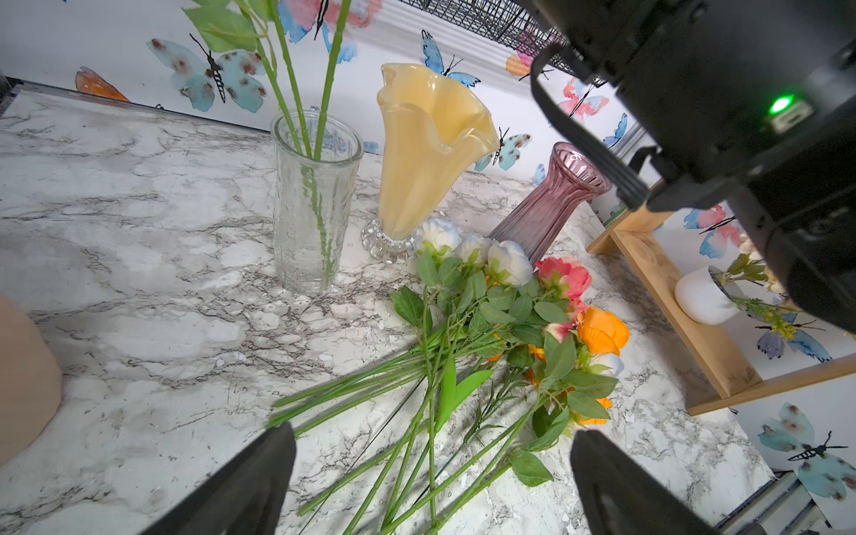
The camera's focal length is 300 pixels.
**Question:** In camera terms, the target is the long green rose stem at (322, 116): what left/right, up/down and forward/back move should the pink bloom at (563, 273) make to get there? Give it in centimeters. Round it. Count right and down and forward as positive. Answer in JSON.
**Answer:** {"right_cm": -30, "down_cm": -13, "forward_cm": -20}

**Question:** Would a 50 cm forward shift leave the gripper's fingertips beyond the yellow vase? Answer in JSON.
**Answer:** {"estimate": true}

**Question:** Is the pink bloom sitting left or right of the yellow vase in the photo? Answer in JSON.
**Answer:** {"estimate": "right"}

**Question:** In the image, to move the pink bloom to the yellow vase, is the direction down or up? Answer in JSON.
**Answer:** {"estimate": "up"}

